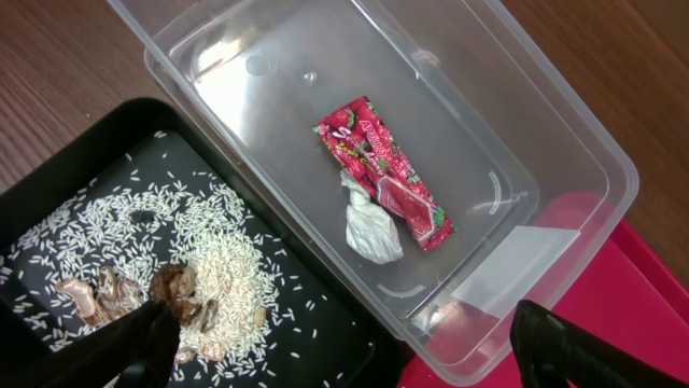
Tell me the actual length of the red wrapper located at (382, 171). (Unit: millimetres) 135
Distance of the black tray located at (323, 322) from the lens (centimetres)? 27
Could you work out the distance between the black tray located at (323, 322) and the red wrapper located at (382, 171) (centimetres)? 13
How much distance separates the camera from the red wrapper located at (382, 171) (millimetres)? 277
